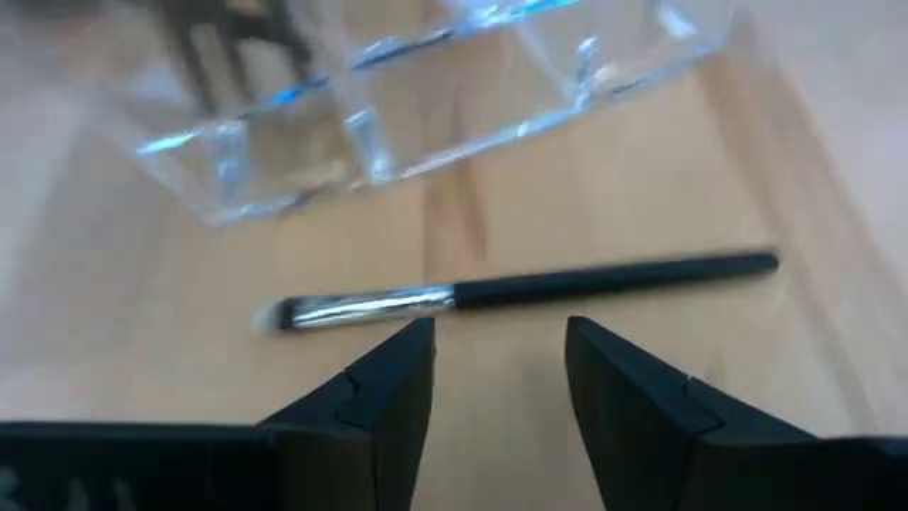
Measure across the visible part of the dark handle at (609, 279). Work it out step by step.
Real span: about 8.9 cm
Endpoints: (454, 297), (778, 260)
Span in the image = sqrt((778 - 454)^2 + (297 - 260)^2) = 326 px
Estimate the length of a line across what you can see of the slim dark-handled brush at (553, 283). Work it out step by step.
Real span: about 15.1 cm
Endpoints: (256, 318), (776, 257)
Span in the image = sqrt((776 - 256)^2 + (318 - 257)^2) = 524 px
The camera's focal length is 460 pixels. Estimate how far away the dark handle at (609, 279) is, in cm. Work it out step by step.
Depth = focal length * real span / span in the image = 460 * 8.9 / 326 = 12.6 cm
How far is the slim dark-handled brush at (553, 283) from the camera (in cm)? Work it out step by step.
Depth = focal length * real span / span in the image = 460 * 15.1 / 524 = 13.3 cm
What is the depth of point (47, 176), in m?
0.19
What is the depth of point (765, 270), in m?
0.12
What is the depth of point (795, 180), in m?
0.14
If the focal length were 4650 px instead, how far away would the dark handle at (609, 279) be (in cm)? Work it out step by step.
Depth = focal length * real span / span in the image = 4650 * 8.9 / 326 = 126.9 cm
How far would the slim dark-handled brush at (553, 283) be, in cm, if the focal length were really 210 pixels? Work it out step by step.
Depth = focal length * real span / span in the image = 210 * 15.1 / 524 = 6.1 cm
